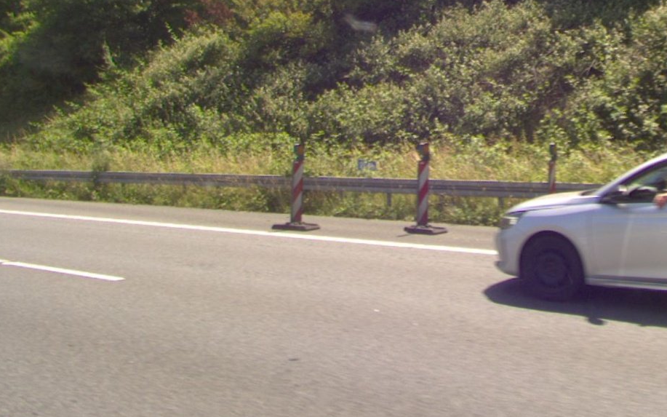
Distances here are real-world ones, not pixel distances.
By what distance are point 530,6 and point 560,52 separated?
4.21m

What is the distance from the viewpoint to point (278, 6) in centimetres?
2659

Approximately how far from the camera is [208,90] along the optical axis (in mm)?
25759

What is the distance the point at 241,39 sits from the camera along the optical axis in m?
26.6

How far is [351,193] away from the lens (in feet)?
53.5

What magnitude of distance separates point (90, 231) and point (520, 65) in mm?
11897

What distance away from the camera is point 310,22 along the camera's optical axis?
80.5 feet

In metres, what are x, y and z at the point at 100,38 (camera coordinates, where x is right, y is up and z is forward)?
(-10.60, 7.58, 34.01)

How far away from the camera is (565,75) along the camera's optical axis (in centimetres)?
1781

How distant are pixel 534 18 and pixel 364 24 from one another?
796 cm

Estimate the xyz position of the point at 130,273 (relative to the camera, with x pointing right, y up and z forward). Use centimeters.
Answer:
(-235, -71, 893)

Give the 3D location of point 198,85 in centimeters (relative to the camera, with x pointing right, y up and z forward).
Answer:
(-469, 421, 2593)

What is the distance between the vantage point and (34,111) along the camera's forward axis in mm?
35626

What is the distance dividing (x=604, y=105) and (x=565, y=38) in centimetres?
334

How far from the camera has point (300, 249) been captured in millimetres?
10457

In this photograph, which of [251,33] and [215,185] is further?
[251,33]

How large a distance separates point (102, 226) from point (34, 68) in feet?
82.5

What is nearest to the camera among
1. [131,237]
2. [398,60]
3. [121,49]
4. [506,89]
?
[131,237]

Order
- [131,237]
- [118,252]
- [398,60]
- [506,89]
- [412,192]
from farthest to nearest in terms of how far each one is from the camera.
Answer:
1. [398,60]
2. [506,89]
3. [412,192]
4. [131,237]
5. [118,252]

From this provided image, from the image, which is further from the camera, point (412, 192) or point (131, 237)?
point (412, 192)

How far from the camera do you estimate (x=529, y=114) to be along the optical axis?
1755cm

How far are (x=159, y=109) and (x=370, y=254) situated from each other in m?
18.8

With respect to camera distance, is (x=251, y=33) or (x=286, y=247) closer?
(x=286, y=247)
